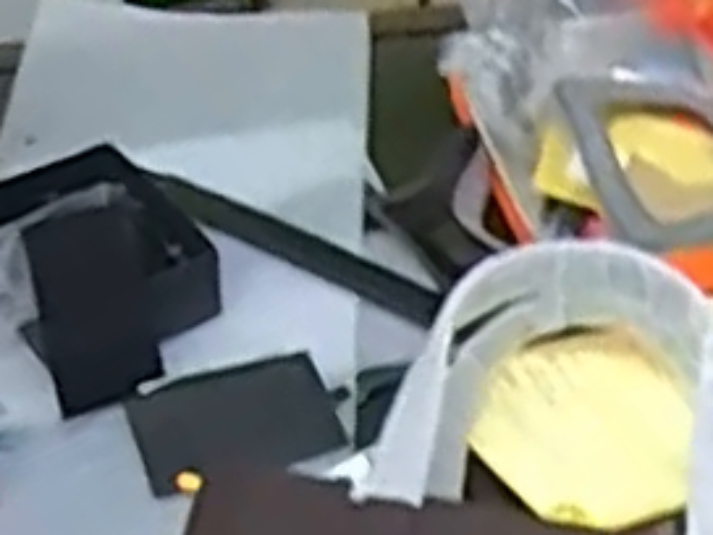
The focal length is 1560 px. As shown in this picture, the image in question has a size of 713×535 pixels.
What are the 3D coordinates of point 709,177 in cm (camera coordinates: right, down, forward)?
(23.3, -6.0, 102.7)

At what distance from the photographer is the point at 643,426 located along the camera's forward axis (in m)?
0.905

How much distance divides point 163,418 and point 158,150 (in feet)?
0.983

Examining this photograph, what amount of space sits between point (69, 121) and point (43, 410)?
310 millimetres

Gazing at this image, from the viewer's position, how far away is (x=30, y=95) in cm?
111.5

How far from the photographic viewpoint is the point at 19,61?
1137mm

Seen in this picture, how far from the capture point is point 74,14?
1.204 meters

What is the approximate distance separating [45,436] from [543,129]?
0.395 m

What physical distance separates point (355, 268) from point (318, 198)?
9.1cm

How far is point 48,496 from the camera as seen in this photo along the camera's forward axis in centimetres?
82.6

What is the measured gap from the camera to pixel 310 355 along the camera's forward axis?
901mm

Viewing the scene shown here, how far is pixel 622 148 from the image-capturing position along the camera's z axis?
1.025 metres

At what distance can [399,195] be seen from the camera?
1.048m

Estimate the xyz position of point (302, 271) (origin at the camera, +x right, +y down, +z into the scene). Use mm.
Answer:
(-33, 2, 963)

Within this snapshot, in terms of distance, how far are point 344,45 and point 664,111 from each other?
271 millimetres

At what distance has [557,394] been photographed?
0.896 m

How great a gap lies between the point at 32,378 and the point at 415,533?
0.298 metres

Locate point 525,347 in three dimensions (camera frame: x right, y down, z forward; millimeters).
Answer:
(97, 45, 900)
